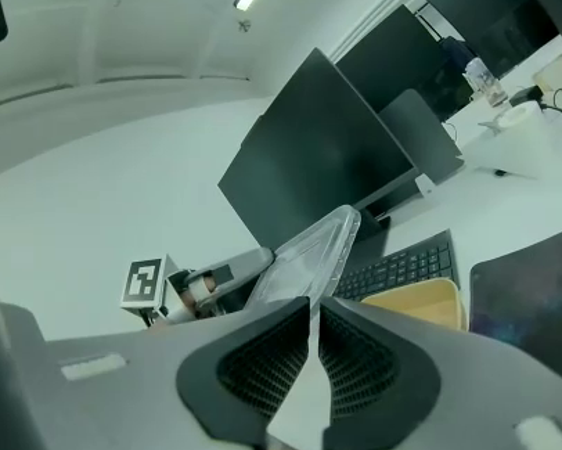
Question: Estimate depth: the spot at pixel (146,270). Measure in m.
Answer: roughly 0.233 m

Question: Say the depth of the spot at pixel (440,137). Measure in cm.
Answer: roughly 36.8 cm

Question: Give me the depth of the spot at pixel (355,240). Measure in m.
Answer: roughly 0.569 m

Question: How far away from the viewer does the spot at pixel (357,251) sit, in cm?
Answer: roughly 53.1 cm

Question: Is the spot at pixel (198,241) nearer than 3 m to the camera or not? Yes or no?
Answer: yes

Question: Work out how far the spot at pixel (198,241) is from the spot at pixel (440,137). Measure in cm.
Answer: roughly 177.5 cm

